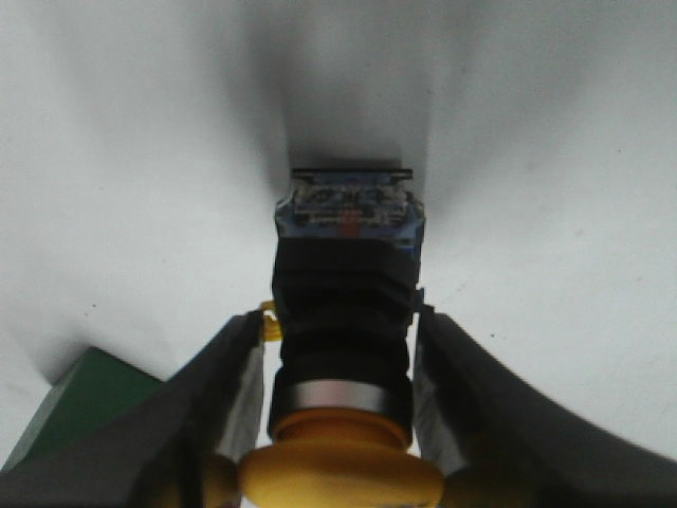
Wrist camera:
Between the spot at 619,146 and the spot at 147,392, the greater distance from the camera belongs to the spot at 147,392.
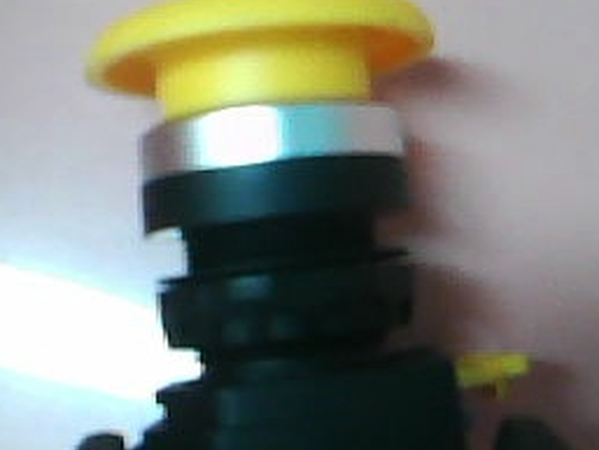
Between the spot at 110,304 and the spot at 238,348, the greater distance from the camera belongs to the spot at 110,304.
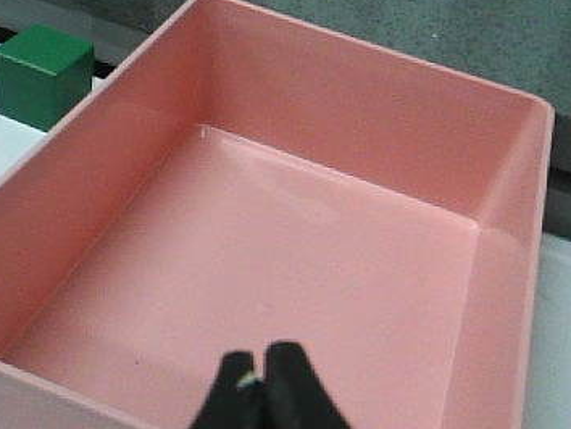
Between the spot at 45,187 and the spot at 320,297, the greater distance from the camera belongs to the spot at 320,297.
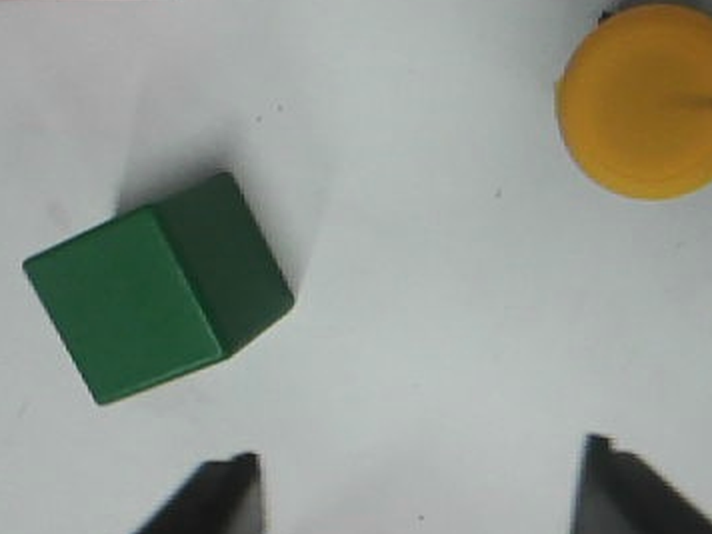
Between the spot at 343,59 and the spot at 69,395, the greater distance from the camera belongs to the spot at 69,395.
